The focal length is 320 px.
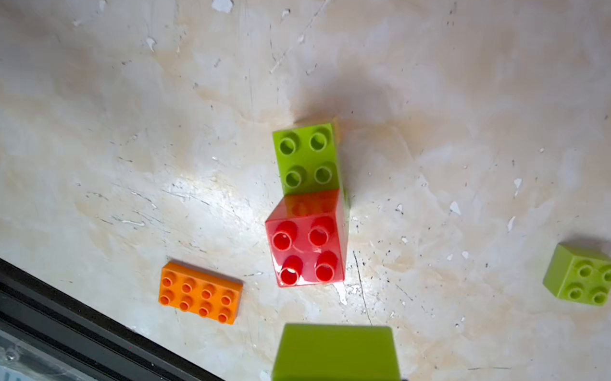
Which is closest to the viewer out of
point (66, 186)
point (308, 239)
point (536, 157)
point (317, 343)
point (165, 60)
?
point (317, 343)

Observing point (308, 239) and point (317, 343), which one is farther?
point (308, 239)

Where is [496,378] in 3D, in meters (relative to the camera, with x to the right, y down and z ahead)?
(0.161, 0.148, 0.248)

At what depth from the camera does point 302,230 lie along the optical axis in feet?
0.470

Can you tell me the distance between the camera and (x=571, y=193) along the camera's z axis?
207 millimetres

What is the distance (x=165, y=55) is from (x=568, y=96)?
10.38 inches

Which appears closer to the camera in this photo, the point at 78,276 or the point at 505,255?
the point at 505,255

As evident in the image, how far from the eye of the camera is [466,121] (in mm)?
209

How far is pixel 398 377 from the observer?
0.076 metres

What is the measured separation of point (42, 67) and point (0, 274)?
178mm

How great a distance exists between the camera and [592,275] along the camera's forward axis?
19.8 centimetres

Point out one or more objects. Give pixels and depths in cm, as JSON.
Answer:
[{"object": "lime brick", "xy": [336, 363], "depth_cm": 8.0}]

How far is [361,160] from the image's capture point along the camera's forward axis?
226 millimetres

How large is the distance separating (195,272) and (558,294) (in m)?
0.270

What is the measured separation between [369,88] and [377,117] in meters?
0.018

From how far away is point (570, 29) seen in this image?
0.188 metres

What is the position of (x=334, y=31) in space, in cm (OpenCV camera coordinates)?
(2.0, -9.2, 21.1)

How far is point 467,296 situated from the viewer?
0.774 feet
